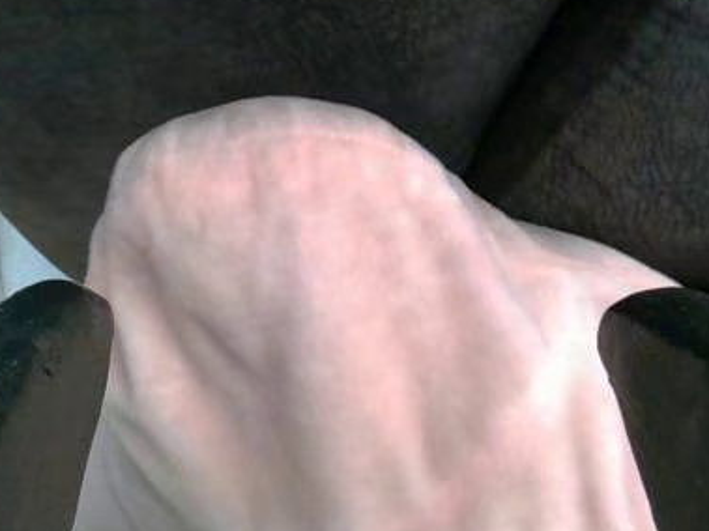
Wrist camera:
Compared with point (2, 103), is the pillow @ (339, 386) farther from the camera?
No.
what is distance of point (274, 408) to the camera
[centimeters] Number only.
17.2
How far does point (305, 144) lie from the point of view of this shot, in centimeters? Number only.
16.2
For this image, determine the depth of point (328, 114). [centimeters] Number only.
16.6
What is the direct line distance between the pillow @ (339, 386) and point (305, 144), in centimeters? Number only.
5.4
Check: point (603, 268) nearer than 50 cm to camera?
Yes.
